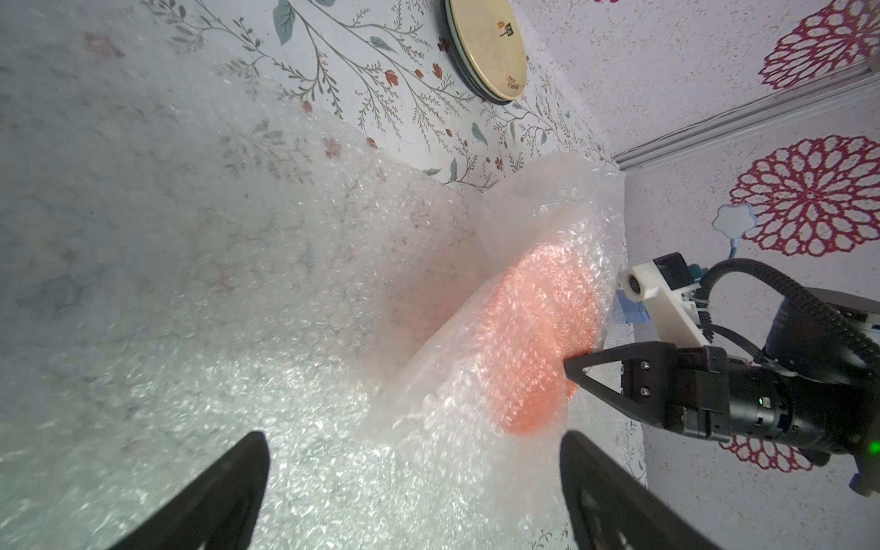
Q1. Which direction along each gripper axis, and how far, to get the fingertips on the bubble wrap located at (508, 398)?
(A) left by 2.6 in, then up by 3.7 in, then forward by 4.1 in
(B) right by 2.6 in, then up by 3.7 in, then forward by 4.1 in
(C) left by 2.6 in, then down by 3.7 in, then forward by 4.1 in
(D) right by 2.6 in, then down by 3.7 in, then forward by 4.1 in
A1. D

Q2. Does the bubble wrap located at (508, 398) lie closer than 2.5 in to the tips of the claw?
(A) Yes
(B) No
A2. B

